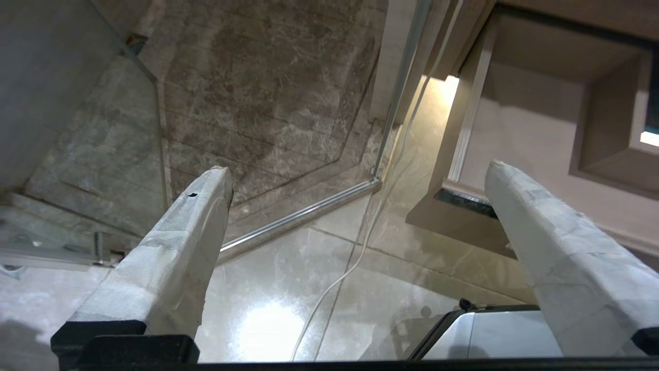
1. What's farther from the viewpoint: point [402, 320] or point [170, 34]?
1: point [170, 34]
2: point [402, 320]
1
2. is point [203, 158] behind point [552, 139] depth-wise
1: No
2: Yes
2
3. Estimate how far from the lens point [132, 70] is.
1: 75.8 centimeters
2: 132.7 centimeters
1
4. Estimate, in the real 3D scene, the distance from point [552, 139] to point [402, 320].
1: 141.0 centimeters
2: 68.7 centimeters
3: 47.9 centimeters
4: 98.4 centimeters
3
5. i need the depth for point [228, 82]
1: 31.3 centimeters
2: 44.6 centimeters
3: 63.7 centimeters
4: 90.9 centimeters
4
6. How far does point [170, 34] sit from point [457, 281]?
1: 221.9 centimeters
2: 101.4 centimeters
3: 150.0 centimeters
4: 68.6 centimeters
2
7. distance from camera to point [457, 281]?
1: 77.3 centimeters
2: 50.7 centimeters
1
